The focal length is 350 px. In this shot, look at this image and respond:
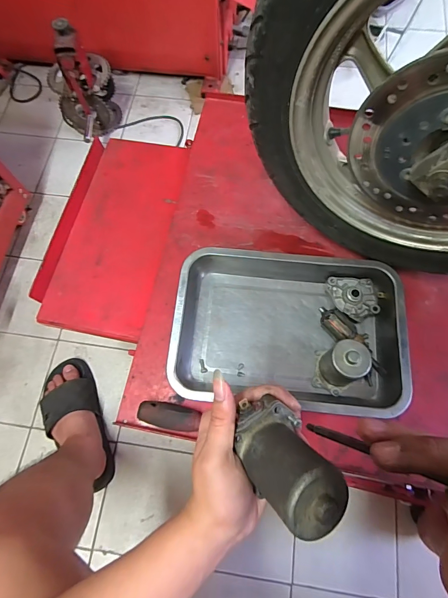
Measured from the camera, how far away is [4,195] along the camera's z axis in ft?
2.78

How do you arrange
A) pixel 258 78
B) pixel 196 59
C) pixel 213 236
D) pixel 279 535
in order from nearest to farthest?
pixel 258 78 < pixel 213 236 < pixel 279 535 < pixel 196 59

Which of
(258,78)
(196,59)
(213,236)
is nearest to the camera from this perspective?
(258,78)

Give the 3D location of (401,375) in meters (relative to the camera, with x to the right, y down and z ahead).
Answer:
(0.227, 0.098, 0.447)

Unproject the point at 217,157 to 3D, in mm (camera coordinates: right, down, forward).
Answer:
(-12, -255, 611)

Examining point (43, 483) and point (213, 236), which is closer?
point (43, 483)

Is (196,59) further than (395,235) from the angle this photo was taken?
Yes

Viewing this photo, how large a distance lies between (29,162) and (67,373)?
647mm

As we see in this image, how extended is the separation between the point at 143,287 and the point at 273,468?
35.4cm

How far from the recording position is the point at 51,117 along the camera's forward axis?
1.06m

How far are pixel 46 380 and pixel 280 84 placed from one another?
78.0 centimetres

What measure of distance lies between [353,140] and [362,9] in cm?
10.6

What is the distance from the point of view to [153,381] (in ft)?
1.61

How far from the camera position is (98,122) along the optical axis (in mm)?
1004

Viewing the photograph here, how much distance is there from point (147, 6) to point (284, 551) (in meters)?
1.38

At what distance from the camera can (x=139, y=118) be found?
3.485 feet

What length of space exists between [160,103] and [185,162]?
23.73 inches

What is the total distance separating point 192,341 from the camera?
0.50 m

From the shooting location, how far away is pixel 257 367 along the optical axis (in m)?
0.49

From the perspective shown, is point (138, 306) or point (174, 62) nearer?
point (138, 306)

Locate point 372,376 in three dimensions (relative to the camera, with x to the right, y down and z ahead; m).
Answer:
(0.206, 0.107, 0.485)

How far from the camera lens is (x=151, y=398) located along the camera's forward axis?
1.592 feet

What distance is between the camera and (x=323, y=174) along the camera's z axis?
44.1cm
